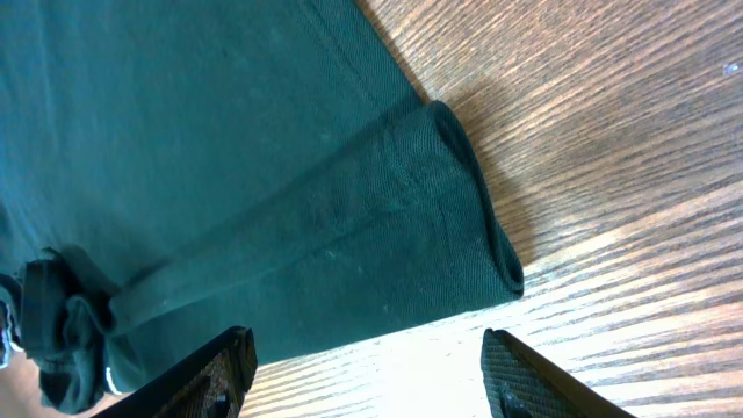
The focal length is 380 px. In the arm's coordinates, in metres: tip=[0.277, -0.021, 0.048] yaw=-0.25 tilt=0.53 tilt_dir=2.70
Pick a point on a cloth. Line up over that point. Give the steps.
Cloth: at (244, 181)
Where the gripper would land: (441, 261)
Gap right in the image ≈ -0.108 m
Gap up in the image ≈ 0.013 m
Image right, in the arm's axes = (cos(yaw), sin(yaw)) = (cos(-0.25), sin(-0.25)) = (0.969, -0.247)
Image up, in the arm's axes = (-sin(yaw), cos(yaw)) = (0.247, 0.969)
Move = gap right · image right + gap up · image up = -0.108 · (0.969, -0.247) + 0.013 · (0.247, 0.969) = (-0.101, 0.039) m
New position = tip + move = (0.277, -0.021) + (-0.101, 0.039) = (0.176, 0.018) m
Distance to move = √((-0.101)² + 0.039²) = 0.108 m
Lined up before the move (within 0.02 m)? 0.108 ≥ 0.02, so no
